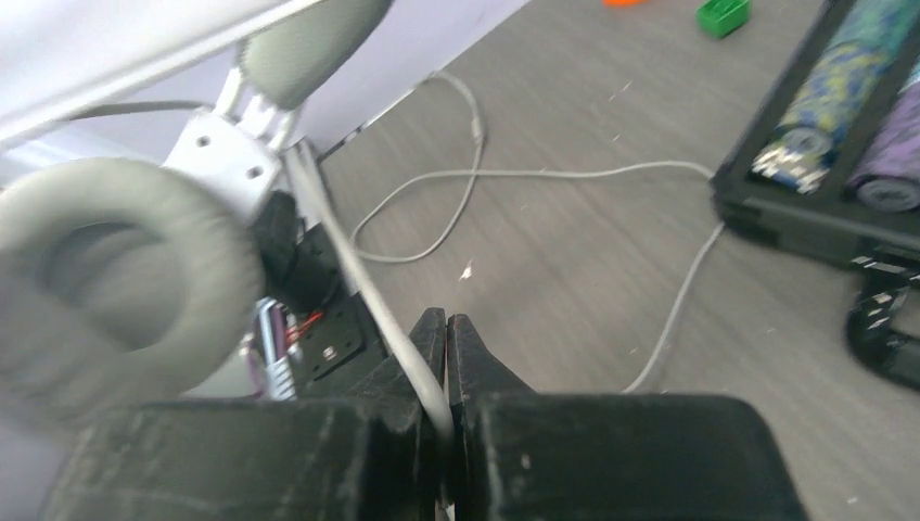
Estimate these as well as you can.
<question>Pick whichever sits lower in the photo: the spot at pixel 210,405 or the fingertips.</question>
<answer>the spot at pixel 210,405</answer>
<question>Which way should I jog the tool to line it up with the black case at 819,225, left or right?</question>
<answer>right</answer>
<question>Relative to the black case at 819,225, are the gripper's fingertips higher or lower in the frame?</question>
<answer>lower</answer>
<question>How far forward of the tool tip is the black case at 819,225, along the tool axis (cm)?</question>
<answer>11.0cm</answer>
